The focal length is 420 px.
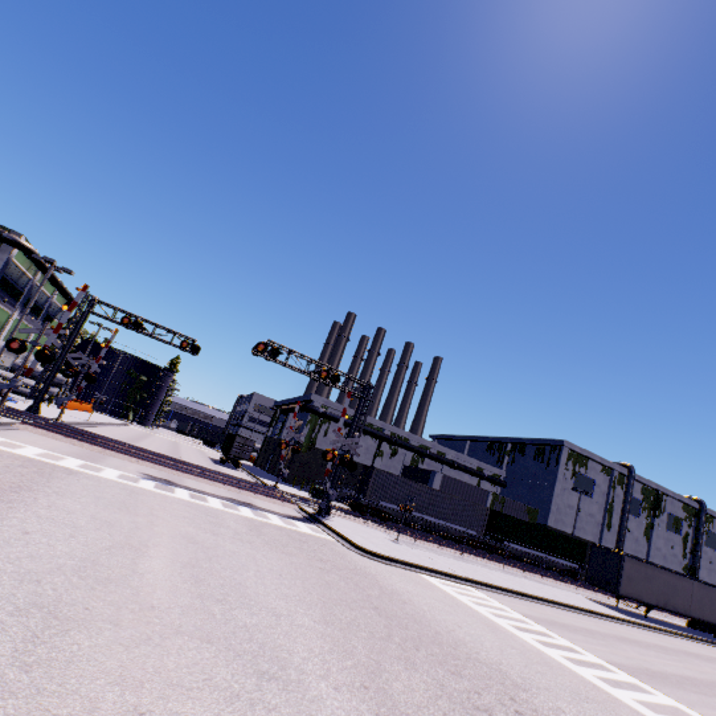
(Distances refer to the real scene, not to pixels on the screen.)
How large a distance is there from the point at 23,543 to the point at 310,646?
203 inches

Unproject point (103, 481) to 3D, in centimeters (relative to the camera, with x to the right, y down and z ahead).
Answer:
(-888, 444, 1530)

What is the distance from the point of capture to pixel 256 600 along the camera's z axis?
807cm

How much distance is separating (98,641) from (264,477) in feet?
138

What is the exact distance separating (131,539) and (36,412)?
25745 millimetres

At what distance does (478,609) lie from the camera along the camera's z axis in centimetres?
1380

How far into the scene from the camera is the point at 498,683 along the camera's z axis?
7.59 metres

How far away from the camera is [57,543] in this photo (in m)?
7.85

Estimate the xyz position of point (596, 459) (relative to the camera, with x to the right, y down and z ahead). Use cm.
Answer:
(3150, 1370, 5331)

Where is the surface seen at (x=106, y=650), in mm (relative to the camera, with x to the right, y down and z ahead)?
(-2879, 3403, 4911)

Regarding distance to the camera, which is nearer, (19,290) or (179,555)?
(179,555)

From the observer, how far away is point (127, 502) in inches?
516

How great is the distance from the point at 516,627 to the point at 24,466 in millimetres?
16179

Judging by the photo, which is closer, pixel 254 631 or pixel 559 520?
pixel 254 631

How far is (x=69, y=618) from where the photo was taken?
5.37 metres

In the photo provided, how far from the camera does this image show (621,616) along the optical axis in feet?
77.5

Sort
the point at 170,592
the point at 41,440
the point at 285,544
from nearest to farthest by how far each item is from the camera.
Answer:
the point at 170,592, the point at 285,544, the point at 41,440

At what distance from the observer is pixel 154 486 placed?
696 inches

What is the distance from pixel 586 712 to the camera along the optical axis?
295 inches

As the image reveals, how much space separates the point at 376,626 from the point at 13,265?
54203 millimetres

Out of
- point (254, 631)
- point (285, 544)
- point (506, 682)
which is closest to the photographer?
point (254, 631)

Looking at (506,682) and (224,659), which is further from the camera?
(506,682)

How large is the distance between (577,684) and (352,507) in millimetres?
27327
